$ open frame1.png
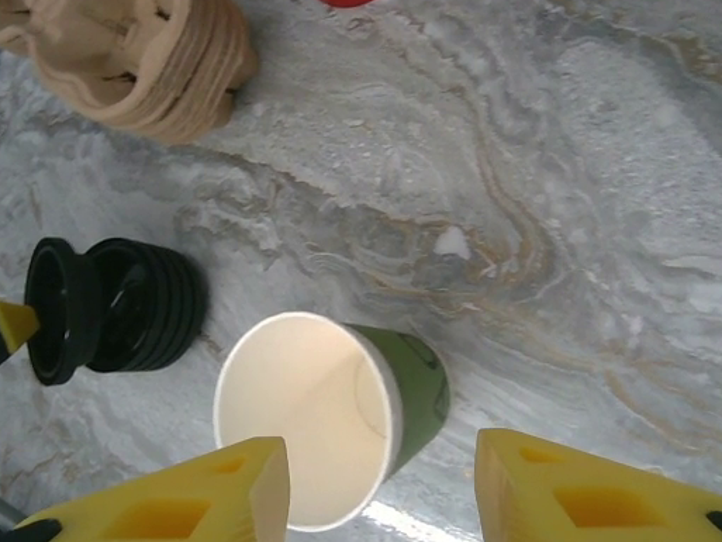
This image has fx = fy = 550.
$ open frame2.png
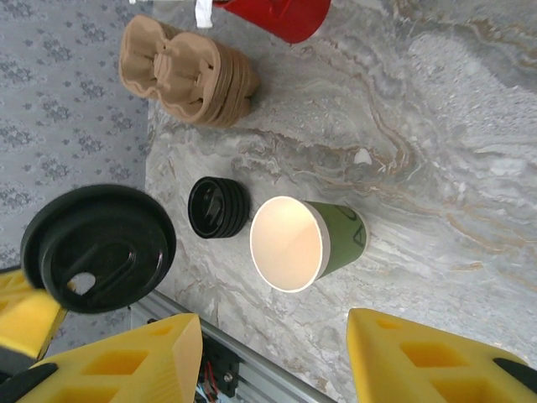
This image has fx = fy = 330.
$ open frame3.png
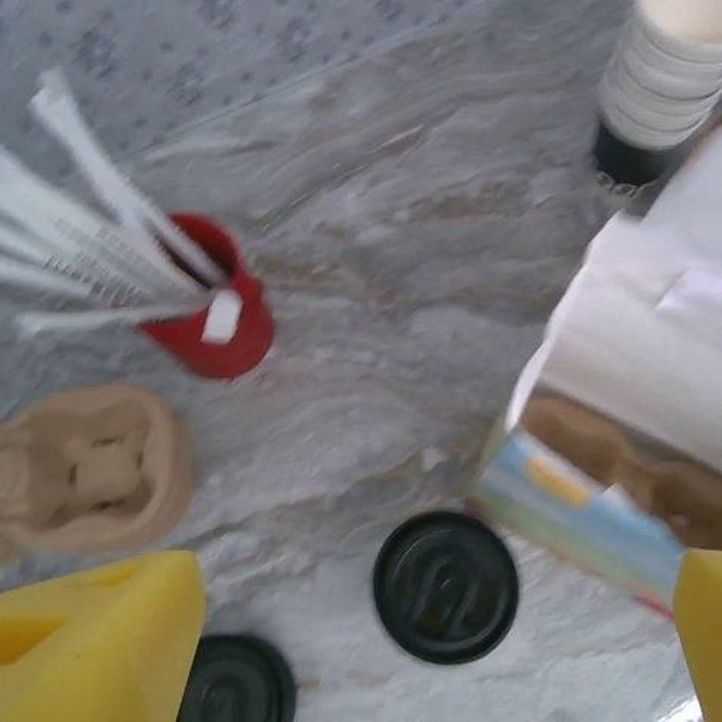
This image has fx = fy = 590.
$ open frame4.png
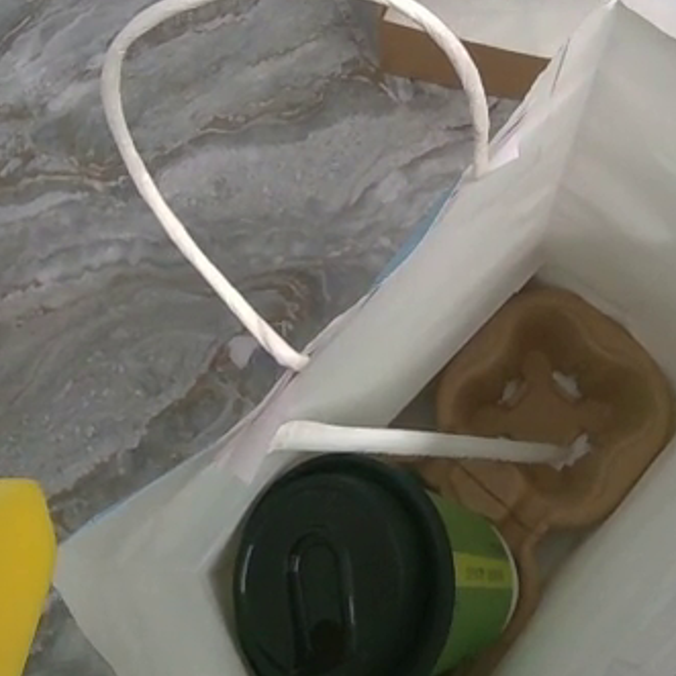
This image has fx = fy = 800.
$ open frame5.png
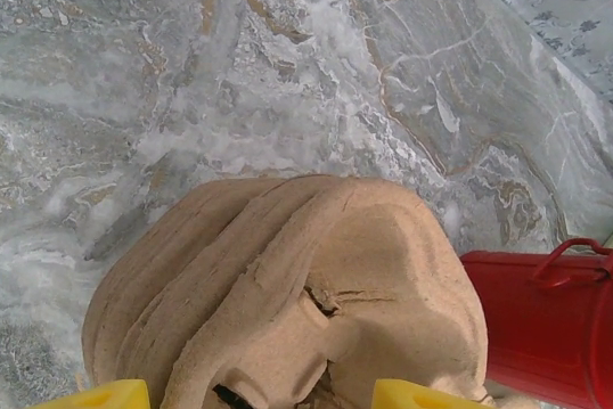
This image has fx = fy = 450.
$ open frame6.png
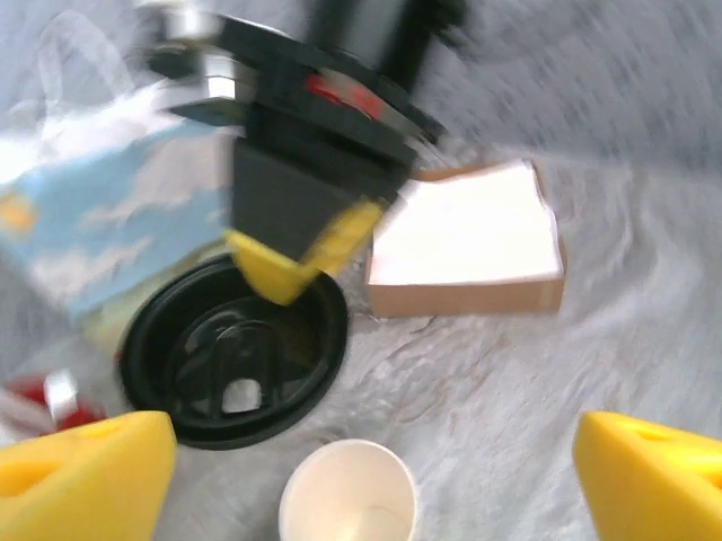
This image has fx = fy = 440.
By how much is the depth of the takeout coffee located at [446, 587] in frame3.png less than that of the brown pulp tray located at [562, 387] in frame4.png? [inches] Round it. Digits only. 4
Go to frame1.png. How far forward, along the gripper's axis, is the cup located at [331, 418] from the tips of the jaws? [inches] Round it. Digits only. 6
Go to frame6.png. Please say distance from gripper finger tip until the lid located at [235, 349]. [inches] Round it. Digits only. 5
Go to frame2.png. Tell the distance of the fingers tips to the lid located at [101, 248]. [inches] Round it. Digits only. 6
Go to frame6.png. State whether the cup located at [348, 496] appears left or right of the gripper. left
